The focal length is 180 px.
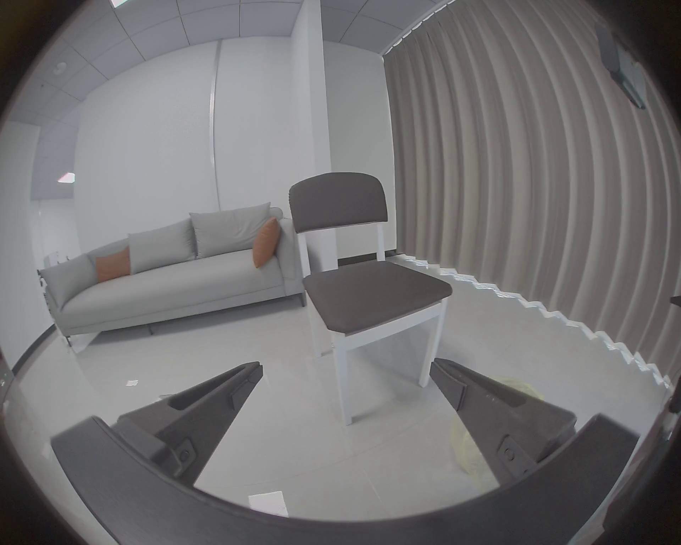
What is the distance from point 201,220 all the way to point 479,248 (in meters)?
2.390

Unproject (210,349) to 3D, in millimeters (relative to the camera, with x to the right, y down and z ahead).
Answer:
(-761, 442, 888)

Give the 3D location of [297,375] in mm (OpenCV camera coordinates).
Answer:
(-191, 452, 744)

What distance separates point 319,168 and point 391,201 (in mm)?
1363

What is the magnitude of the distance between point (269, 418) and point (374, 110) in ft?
9.565

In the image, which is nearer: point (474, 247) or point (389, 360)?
point (389, 360)

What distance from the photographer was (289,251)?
1.149 meters

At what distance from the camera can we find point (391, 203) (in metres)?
2.213

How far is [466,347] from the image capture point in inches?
30.62

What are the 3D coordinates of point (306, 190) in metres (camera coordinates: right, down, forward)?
(-0.120, -0.297, 0.616)

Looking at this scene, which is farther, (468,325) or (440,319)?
(468,325)

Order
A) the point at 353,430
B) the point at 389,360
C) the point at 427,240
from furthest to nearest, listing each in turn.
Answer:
the point at 427,240 → the point at 389,360 → the point at 353,430

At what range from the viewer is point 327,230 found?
1.276m

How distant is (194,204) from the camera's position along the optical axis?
4.736 ft

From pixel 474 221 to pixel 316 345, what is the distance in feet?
5.333

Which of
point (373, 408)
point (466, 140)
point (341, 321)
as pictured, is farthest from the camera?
point (466, 140)

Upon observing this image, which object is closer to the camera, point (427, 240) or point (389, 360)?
point (389, 360)

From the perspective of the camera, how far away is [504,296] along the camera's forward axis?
117.5 centimetres

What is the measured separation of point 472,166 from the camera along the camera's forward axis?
4.050ft

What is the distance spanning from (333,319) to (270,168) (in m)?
1.802

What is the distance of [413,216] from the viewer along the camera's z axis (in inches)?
80.67

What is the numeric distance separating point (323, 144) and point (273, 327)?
1.253 m

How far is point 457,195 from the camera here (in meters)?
1.474
